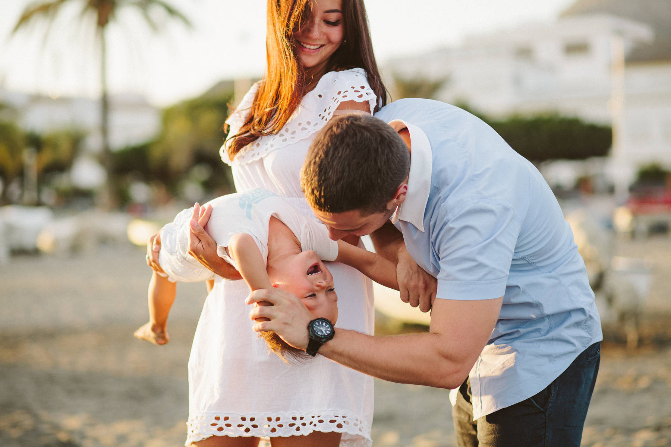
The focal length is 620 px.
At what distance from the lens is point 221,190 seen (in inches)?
1539

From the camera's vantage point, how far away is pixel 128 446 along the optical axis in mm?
4809

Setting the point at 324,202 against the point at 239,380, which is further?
the point at 239,380

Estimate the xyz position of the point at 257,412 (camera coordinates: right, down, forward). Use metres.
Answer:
(-0.26, 0.64, 2.10)

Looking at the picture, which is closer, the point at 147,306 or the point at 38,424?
the point at 38,424

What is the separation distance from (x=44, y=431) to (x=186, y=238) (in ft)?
12.2

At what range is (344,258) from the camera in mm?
2260

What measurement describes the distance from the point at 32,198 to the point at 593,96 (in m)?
38.9

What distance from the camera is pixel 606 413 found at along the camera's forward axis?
5254 millimetres

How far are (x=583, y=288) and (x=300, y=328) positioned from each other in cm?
93

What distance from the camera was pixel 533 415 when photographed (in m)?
1.97

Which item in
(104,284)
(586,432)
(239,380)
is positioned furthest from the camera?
(104,284)

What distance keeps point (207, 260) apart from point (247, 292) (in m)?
0.18

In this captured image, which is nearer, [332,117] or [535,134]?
[332,117]

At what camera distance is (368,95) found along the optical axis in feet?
7.46

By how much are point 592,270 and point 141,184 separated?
1904 inches

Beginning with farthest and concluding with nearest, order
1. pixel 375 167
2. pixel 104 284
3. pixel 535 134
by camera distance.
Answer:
pixel 535 134 → pixel 104 284 → pixel 375 167

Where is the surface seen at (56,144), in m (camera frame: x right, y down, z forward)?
(-16.75, -4.76, 37.50)

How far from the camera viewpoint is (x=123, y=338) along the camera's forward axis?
8.00 meters

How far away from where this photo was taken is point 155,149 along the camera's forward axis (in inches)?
1357

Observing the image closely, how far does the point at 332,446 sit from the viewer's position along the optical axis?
84.5 inches

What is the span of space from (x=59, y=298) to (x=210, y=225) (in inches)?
379

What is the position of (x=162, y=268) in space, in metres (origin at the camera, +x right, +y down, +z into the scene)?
(-0.69, 0.18, 2.48)
